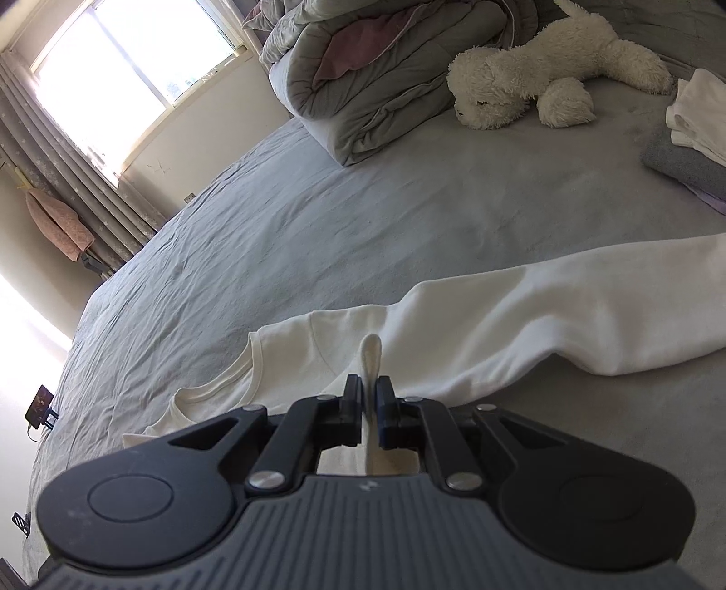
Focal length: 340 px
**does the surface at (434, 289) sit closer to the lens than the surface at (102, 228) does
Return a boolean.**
True

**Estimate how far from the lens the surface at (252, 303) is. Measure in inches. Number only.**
16.7

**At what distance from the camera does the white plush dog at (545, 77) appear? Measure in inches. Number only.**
12.1

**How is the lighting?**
Bright daylight comes through the window, which looks overexposed, while the rest of the scene is softly lit.

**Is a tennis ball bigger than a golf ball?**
Yes, a tennis ball is bigger than a golf ball.

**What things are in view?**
A white long-sleeved garment, a fluffy stuffed toy, a rolled-up grey quilt, folded cloths, a bed, a window with curtains and a black gripper are in view.

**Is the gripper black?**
Yes, the gripper is black.

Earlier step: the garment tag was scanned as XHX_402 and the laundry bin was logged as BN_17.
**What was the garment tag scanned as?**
XHX_402

